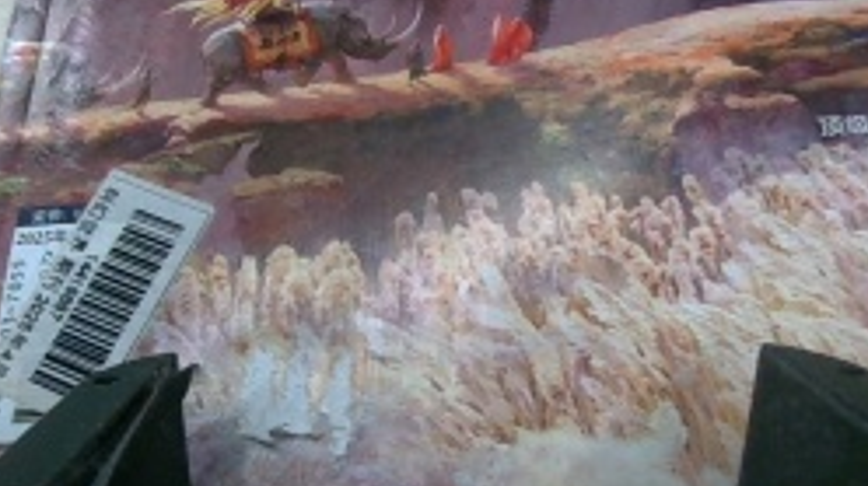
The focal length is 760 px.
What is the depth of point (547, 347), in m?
0.100
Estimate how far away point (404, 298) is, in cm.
10.4
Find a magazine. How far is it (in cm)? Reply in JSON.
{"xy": [561, 155], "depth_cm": 11.5}
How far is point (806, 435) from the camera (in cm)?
8.0
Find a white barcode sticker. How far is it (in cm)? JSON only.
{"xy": [75, 333], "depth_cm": 12.1}
